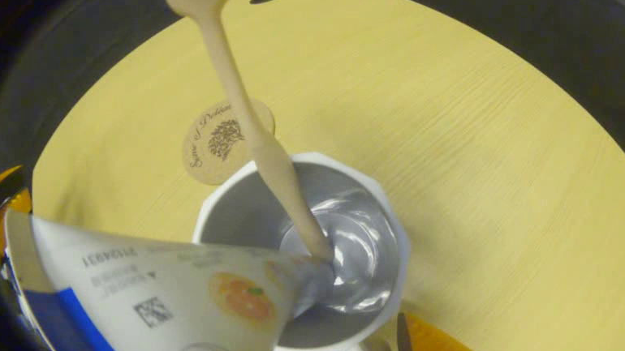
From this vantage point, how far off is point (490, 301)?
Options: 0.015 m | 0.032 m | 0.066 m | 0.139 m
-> 0.139 m
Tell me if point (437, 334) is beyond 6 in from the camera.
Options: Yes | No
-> No
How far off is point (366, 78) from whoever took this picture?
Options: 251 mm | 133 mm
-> 251 mm
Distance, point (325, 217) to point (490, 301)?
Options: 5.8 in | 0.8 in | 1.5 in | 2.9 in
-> 5.8 in
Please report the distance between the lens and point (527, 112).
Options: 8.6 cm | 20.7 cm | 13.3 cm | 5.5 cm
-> 20.7 cm
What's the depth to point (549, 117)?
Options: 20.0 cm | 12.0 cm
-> 20.0 cm
